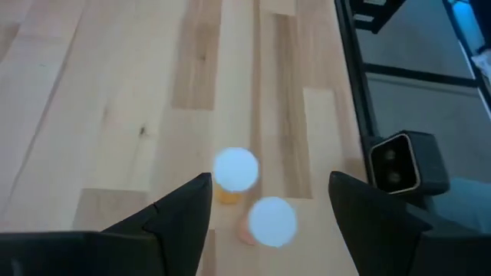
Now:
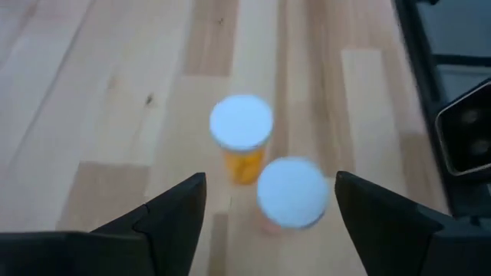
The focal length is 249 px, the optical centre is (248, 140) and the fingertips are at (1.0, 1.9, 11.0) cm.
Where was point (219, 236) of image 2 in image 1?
[208, 250]
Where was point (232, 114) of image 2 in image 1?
[229, 165]
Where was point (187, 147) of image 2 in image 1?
[179, 175]
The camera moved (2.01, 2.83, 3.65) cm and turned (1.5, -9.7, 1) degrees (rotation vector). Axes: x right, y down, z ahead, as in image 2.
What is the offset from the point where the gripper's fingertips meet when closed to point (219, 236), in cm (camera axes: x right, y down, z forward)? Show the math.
Same point in image 1: (208, 250)
Lens distortion: small
Corrected for the turn = (208, 250) rotated by (-1.5, 9.7, -1) degrees = (252, 257)
Parallax in x = 252 - 219 = 33 px
Pixels from centre = 252 - 248 = 4 px
Depth = (focal length * move right - pixels from centre * move ahead) / parallax = (249 * 2.01 - 4 * 3.65) / 33 = (500.49 - 14.6) / 33 = 485.89 / 33 = 14.7 cm
Right of the camera = (x - centre x) * depth / focal length = (219 - 248) * 14.7 / 249 = -1.7 cm
Down from the camera = (y - centre y) * depth / focal length = (236 - 140) * 14.7 / 249 = 5.7 cm
From the fingertips = (right, down, depth) - fingertips = (-1.7, 5.7, 14.7) - (1.0, 1.9, 11.0) = (-2.7, 3.8, 3.7) cm
Between the fingers? no
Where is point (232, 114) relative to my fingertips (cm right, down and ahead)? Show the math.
Same point in image 1: (229, 165)
Lens distortion: small
Corrected for the turn = (229, 165) rotated by (-1.5, 9.7, -1) degrees = (272, 172)
Parallax in y = 172 - 114 = 58 px
Pixels from centre = 172 - 140 = 32 px
Depth = (focal length * move down - pixels from centre * move ahead) / parallax = (249 * 2.83 - 32 * 3.65) / 58 = (704.67 - 116.8) / 58 = 587.87 / 58 = 10.1 cm
Right of the camera = (x - centre x) * depth / focal length = (232 - 248) * 10.1 / 249 = -0.6 cm
Down from the camera = (y - centre y) * depth / focal length = (114 - 140) * 10.1 / 249 = -1.1 cm
From the fingertips = (right, down, depth) - fingertips = (-0.6, -1.1, 10.1) - (1.0, 1.9, 11.0) = (-1.6, -3.0, -0.9) cm
Between the fingers? no
